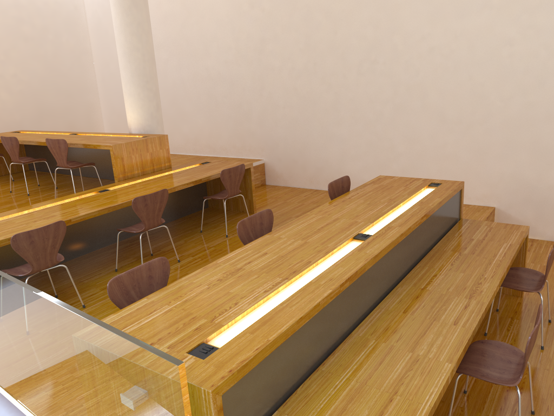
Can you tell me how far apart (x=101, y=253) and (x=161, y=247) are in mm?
578

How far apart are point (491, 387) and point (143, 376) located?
2.24 m

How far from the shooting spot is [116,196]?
170 inches

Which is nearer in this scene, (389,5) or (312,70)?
(389,5)

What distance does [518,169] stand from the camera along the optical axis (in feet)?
16.7

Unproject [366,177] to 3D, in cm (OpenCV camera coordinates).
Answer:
(115, -38, 614)

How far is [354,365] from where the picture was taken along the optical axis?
7.17ft

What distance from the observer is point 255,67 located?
666cm

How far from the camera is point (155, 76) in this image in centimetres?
577

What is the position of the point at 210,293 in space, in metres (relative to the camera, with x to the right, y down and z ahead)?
(-0.32, 0.41, 2.28)

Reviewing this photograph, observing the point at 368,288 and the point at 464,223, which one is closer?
the point at 368,288

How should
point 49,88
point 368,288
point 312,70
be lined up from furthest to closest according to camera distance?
point 49,88
point 312,70
point 368,288

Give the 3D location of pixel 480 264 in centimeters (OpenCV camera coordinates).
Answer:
(134, 37, 317)

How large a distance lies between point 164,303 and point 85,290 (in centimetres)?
195

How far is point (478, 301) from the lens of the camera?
269cm

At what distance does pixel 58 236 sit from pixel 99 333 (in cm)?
187

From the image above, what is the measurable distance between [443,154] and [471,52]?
1.12m

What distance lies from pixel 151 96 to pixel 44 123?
10.8ft

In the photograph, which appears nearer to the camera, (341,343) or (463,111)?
(341,343)

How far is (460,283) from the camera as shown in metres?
2.92

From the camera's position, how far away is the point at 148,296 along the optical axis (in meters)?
2.29

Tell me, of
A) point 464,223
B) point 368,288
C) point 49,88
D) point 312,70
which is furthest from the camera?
point 49,88

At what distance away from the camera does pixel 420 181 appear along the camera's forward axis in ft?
13.7
